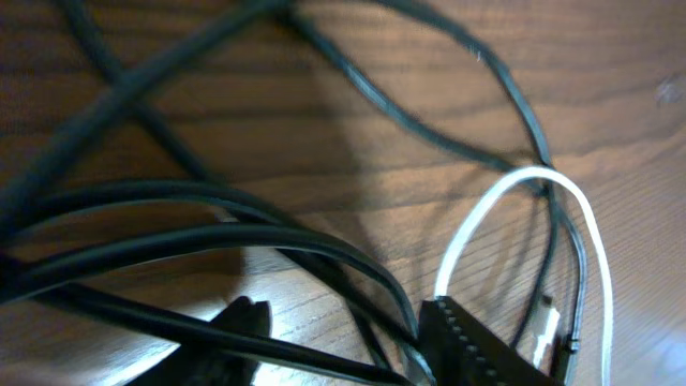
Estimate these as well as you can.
What's the depth to the surface at <659, 209>, in millimeters? Leave out the unit.
246
What's the depth to the surface at <534, 221>, in millimeters? Leave out the unit.
173
What's the depth to the surface at <634, 30>, in millimeters? Leave out the unit.
187
What's the depth to the surface at <146, 267>, in millimeters? Leave out the unit.
91
What's the depth to the surface at <406, 152>, in millimeters? Leave out the unit.
126
What's the depth to the surface at <73, 339>, in millimeters? Leave out the unit.
86
